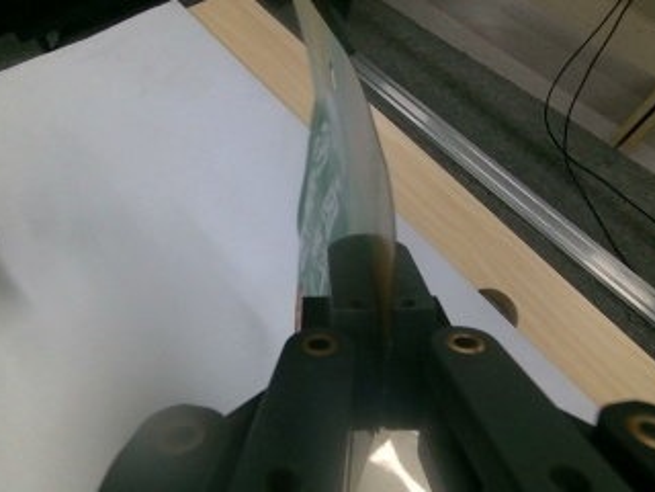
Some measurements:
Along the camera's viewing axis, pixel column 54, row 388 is 34.8 centimeters out.
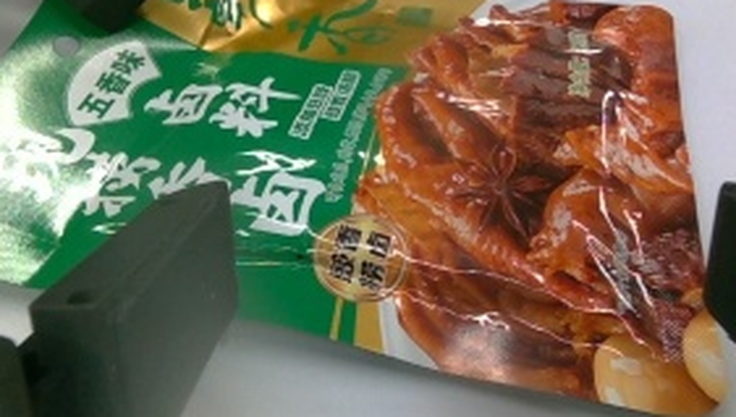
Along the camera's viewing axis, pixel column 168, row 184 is 17.1 centimeters out.
